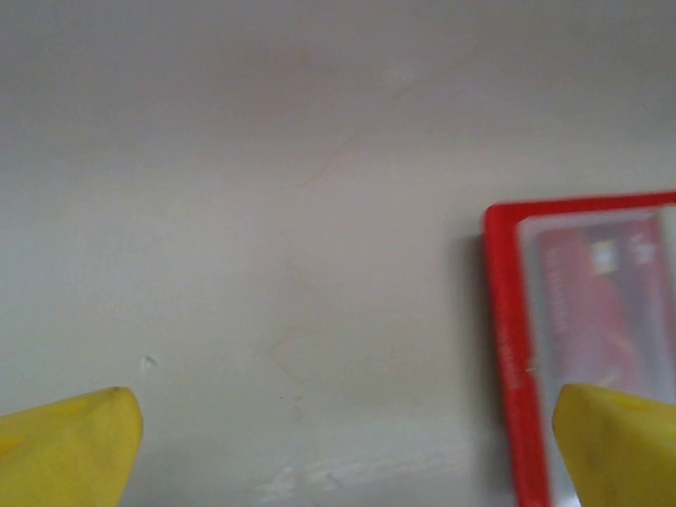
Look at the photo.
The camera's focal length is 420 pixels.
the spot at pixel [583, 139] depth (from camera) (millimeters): 158
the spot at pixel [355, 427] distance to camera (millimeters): 141
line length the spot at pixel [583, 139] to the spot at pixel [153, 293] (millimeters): 167
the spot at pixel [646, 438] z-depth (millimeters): 67
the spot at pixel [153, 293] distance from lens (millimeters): 137
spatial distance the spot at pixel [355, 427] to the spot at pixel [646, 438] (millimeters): 91
